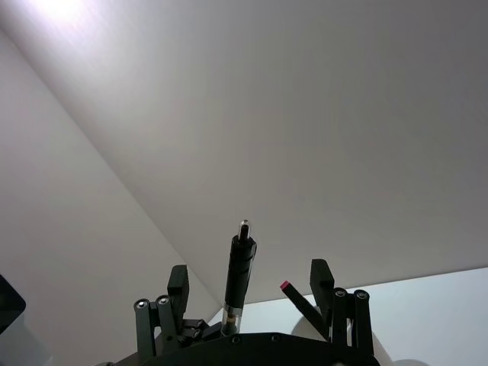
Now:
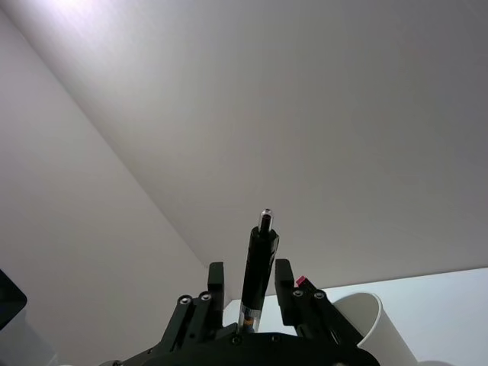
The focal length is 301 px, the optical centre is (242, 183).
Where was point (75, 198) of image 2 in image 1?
[67, 207]
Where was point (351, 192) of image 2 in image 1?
[334, 199]
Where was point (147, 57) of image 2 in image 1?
[139, 70]
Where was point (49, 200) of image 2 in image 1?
[41, 209]
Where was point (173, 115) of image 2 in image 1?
[164, 126]
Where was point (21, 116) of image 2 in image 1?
[14, 126]
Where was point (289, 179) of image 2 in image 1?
[276, 187]
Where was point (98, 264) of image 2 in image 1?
[90, 272]
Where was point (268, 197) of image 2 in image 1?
[256, 205]
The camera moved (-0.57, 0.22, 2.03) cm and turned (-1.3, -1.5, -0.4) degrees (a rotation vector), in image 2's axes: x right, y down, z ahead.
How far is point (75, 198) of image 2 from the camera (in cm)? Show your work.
In image 1: (67, 207)
Lens distortion: small
Corrected for the turn = (67, 207) rotated by (1.3, 1.5, 0.4) degrees = (78, 199)
Parallax in x = 78 - 75 = 3 px, too small to triangulate
Depth ≈ 79.8 cm
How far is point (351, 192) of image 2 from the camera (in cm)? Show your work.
In image 1: (334, 199)
Lens distortion: small
Corrected for the turn = (334, 199) rotated by (1.3, 1.5, 0.4) degrees = (343, 193)
Parallax in x = 343 - 351 = -8 px, too small to triangulate
Depth ≈ 45.8 cm
